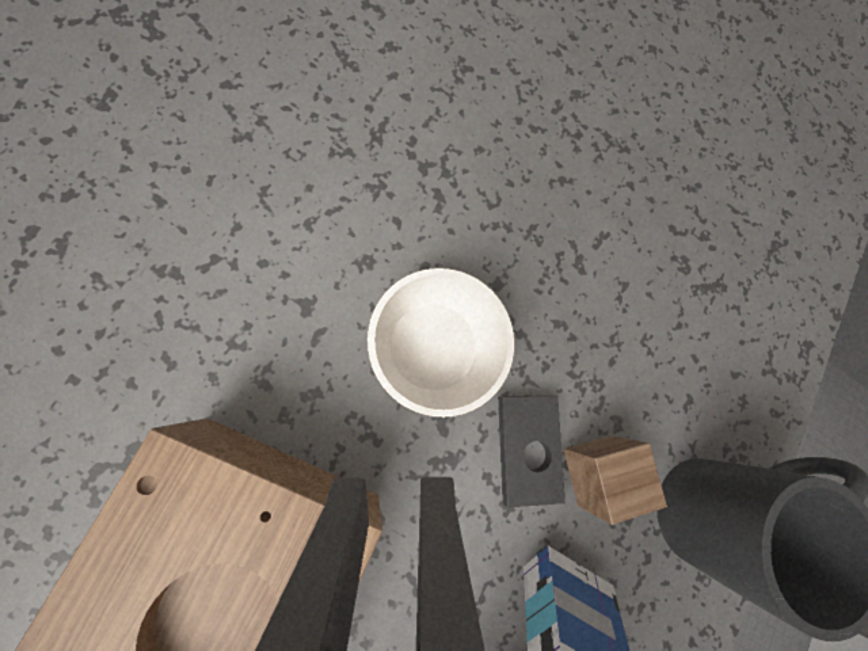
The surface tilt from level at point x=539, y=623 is 90°.
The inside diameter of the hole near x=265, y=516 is 0.4 cm.
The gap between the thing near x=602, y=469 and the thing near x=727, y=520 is 2.1 cm.
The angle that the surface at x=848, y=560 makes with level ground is 88°.
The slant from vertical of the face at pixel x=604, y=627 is 37°.
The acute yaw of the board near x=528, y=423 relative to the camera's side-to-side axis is 89°.
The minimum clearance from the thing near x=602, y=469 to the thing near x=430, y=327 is 6.4 cm.
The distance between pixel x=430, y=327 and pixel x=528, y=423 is 8.2 cm.
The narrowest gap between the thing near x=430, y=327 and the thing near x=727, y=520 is 13.1 cm.
